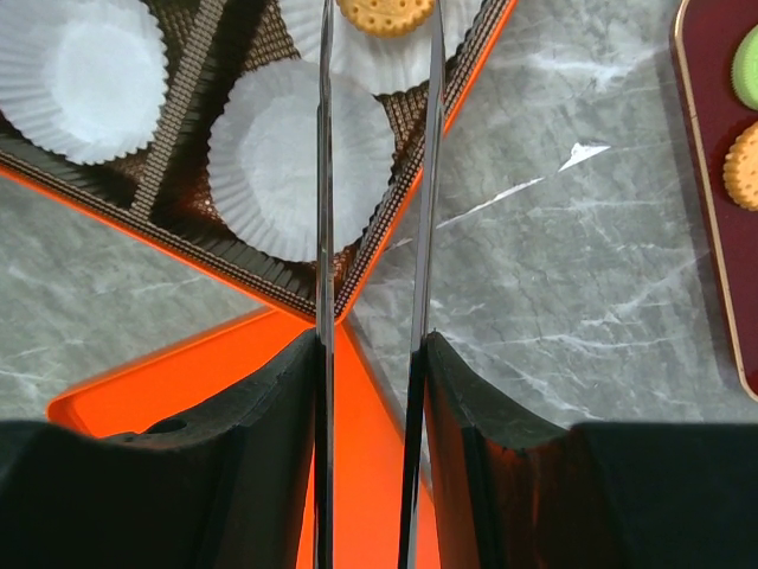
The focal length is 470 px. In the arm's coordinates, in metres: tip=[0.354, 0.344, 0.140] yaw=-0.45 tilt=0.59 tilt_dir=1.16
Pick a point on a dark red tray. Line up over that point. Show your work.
Dark red tray: pixel (712, 29)
Spot straight below the gripper: (386, 254)
Gap right in the picture: about 0.157 m
Gap up in the picture: about 0.114 m
Picture right, in the arm's axes = (cos(yaw), sin(yaw)) = (cos(-0.45), sin(-0.45)) = (0.900, -0.435)
Picture up, in the arm's axes = (-sin(yaw), cos(yaw)) = (0.435, 0.900)
Move = gap right * picture right + gap up * picture up = 0.157 * (0.900, -0.435) + 0.114 * (0.435, 0.900) = (0.191, 0.034) m
Goal = tip + move = (0.354, 0.344) + (0.191, 0.034) = (0.545, 0.378) m
Length of the move = sqrt(0.191^2 + 0.034^2) = 0.194 m
Lined up before the move (within 0.02 m)? 0.194 >= 0.02, so no
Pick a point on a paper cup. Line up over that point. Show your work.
Paper cup: pixel (83, 62)
Spot straight below the gripper: (386, 254)
Gap right in the picture: about -0.152 m
Gap up in the picture: about 0.100 m
Picture right, in the arm's axes = (cos(yaw), sin(yaw)) = (cos(-0.45), sin(-0.45)) = (0.900, -0.435)
Picture up, in the arm's axes = (-sin(yaw), cos(yaw)) = (0.435, 0.900)
Move = gap right * picture right + gap up * picture up = -0.152 * (0.900, -0.435) + 0.100 * (0.435, 0.900) = (-0.093, 0.156) m
Goal = tip + move = (0.354, 0.344) + (-0.093, 0.156) = (0.261, 0.500) m
Length of the move = sqrt((-0.093)^2 + 0.156^2) = 0.182 m
Lined up before the move (within 0.02 m)? 0.182 >= 0.02, so no
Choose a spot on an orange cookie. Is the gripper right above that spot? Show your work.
Orange cookie: pixel (740, 168)
Spot straight below the gripper: (386, 254)
Gap right in the picture: about 0.177 m
Gap up in the picture: about 0.049 m
Picture right, in the arm's axes = (cos(yaw), sin(yaw)) = (cos(-0.45), sin(-0.45)) = (0.900, -0.435)
Picture up, in the arm's axes = (-sin(yaw), cos(yaw)) = (0.435, 0.900)
Move = gap right * picture right + gap up * picture up = 0.177 * (0.900, -0.435) + 0.049 * (0.435, 0.900) = (0.181, -0.033) m
Goal = tip + move = (0.354, 0.344) + (0.181, -0.033) = (0.535, 0.311) m
Length of the move = sqrt(0.181^2 + (-0.033)^2) = 0.184 m
Lined up (within 0.02 m)? 0.184 >= 0.02, so no
